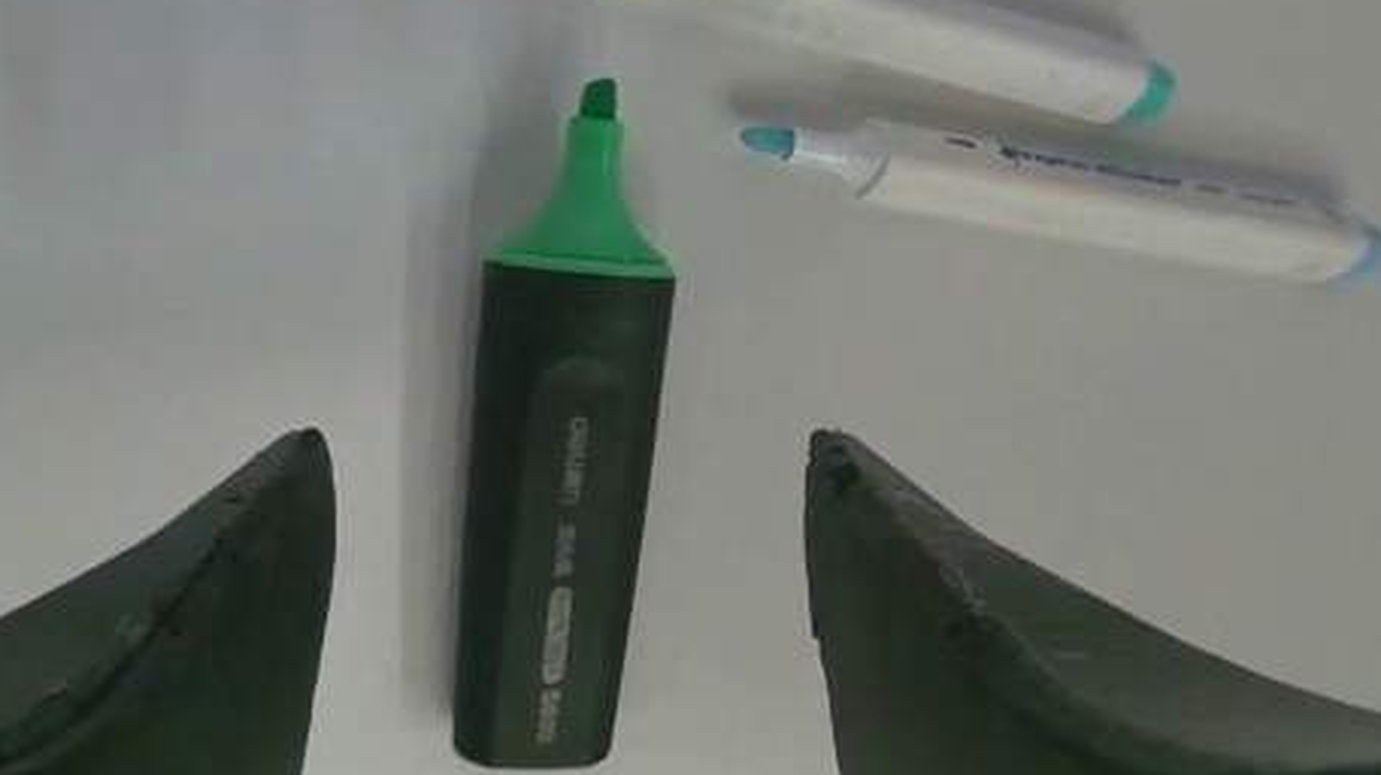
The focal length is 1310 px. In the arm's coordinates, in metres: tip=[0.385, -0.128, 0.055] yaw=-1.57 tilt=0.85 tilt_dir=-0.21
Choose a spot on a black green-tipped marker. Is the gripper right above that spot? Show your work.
Black green-tipped marker: pixel (579, 280)
Where the gripper would land: (520, 417)
Error right in the image ≈ 0.008 m
Error up in the image ≈ 0.019 m
Image right, in the arm's axes = (cos(yaw), sin(yaw)) = (cos(-1.57), sin(-1.57)) = (0.001, -1.000)
Image up, in the arm's axes = (-sin(yaw), cos(yaw)) = (1.000, 0.001)
Move = error right * image right + error up * image up = 0.008 * (0.001, -1.000) + 0.019 * (1.000, 0.001) = (0.019, -0.008) m
Goal = tip + move = (0.385, -0.128) + (0.019, -0.008) = (0.404, -0.136) m
Length of the move = sqrt(0.019^2 + (-0.008)^2) = 0.021 m
Lined up (within 0.02 m)? 0.021 >= 0.02, so no
